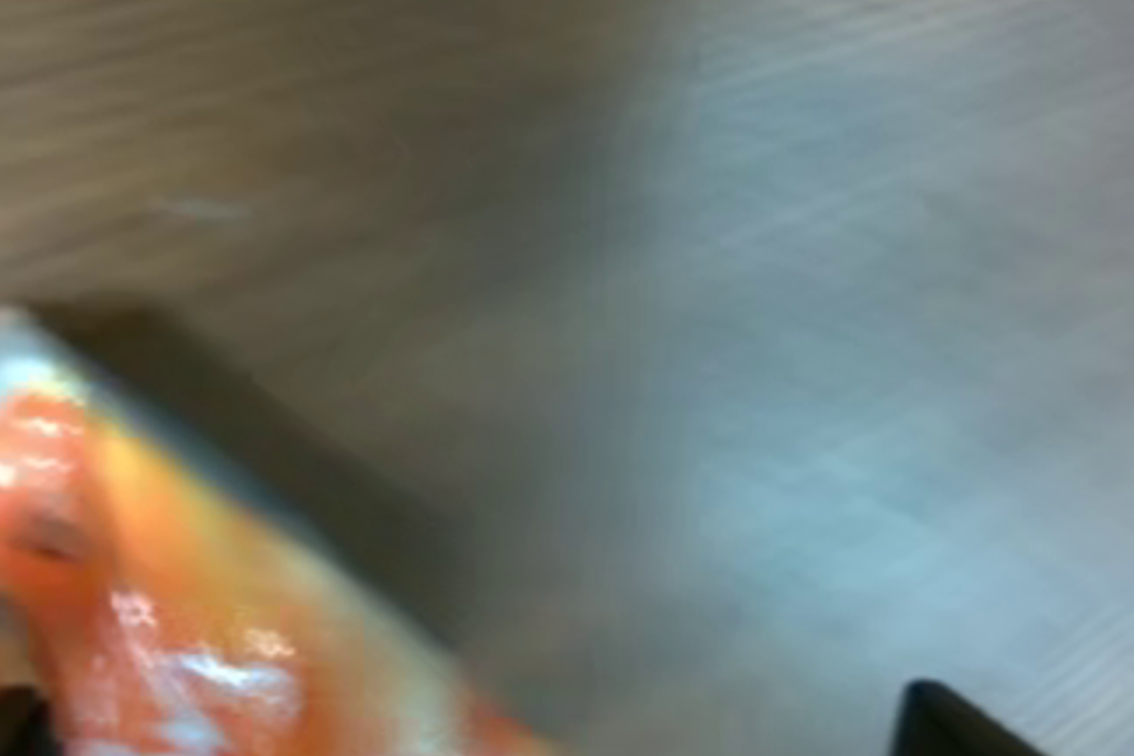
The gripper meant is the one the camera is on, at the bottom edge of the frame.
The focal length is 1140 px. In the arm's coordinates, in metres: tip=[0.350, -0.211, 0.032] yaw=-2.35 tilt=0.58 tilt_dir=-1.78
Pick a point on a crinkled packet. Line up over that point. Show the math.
Crinkled packet: at (36, 547)
Spot straight below the gripper: (382, 665)
Gap right in the picture: about -0.030 m
Gap up in the picture: about 0.014 m
Picture right, in the arm's axes = (cos(yaw), sin(yaw)) = (cos(-2.35), sin(-2.35)) = (-0.703, -0.711)
Picture up, in the arm's axes = (-sin(yaw), cos(yaw)) = (0.711, -0.703)
Move = gap right * picture right + gap up * picture up = -0.030 * (-0.703, -0.711) + 0.014 * (0.711, -0.703) = (0.031, 0.011) m
Target = tip + move = (0.350, -0.211) + (0.031, 0.011) = (0.381, -0.200) m
Distance to move = sqrt(0.031^2 + 0.011^2) = 0.033 m
Lined up before moving (within 0.02 m)? 0.033 >= 0.02, so no
